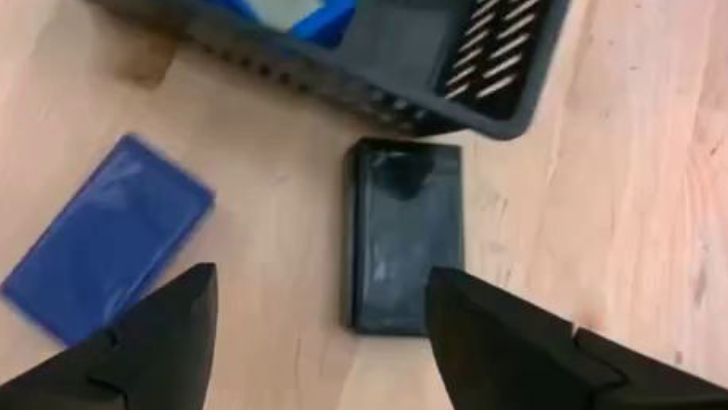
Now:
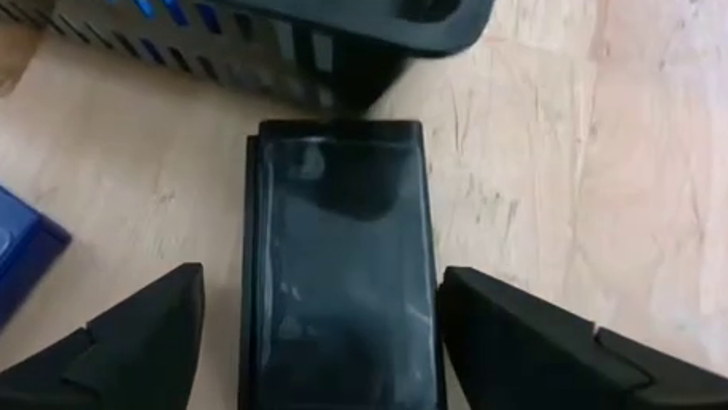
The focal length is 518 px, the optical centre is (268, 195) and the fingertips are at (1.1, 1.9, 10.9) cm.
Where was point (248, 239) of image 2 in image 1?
[348, 216]
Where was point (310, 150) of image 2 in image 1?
[393, 160]
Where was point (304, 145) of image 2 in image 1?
[389, 157]
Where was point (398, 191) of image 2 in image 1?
[446, 193]
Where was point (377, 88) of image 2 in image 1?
[444, 130]
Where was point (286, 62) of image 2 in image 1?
[376, 101]
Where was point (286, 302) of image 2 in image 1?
[376, 256]
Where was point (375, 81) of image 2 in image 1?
[444, 128]
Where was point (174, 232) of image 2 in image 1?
[287, 204]
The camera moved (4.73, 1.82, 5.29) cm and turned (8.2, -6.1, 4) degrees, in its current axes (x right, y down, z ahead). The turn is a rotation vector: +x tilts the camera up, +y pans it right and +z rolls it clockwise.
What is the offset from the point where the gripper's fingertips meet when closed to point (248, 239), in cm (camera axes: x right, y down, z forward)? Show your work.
Match in image 1: (348, 216)
Lens distortion: small
With the camera's turn undone = (348, 216) rotated by (-8.2, 6.1, -4) degrees = (411, 285)
Parallax in x = 411 − 248 = 163 px
Pixels from centre = 411 − 268 = 143 px
Depth = (focal length × move right − pixels from centre × move ahead) ÷ parallax = (518 × 4.73 − 143 × 5.29) ÷ 163 = (2450.14 − 756.47) ÷ 163 = 1693.67 ÷ 163 = 10.4 cm
Right of the camera = (x − centre x) × depth ÷ focal length = (248 − 268) × 10.4 ÷ 518 = -0.4 cm
Down from the camera = (y − centre y) × depth ÷ focal length = (239 − 195) × 10.4 ÷ 518 = 0.9 cm
From the fingertips = (right, down, depth) − fingertips = (-0.4, 0.9, 10.4) − (1.1, 1.9, 10.9) = (-1.5, -1.0, -0.5) cm
Between the fingers? maybe
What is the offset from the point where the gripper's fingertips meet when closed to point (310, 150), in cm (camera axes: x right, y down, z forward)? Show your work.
Match in image 1: (393, 160)
Lens distortion: small
With the camera's turn undone = (393, 160) rotated by (-8.2, 6.1, -4) degrees = (453, 223)
Parallax in x = 453 − 310 = 143 px
Pixels from centre = 453 − 268 = 185 px
Depth = (focal length × move right − pixels from centre × move ahead) ÷ parallax = (518 × 4.73 − 185 × 5.29) ÷ 143 = (2450.14 − 978.65) ÷ 143 = 1471.49 ÷ 143 = 10.3 cm
Right of the camera = (x − centre x) × depth ÷ focal length = (310 − 268) × 10.3 ÷ 518 = 0.8 cm
Down from the camera = (y − centre y) × depth ÷ focal length = (150 − 195) × 10.3 ÷ 518 = -0.9 cm
From the fingertips = (right, down, depth) − fingertips = (0.8, -0.9, 10.3) − (1.1, 1.9, 10.9) = (-0.3, -2.8, -0.6) cm
Between the fingers? no
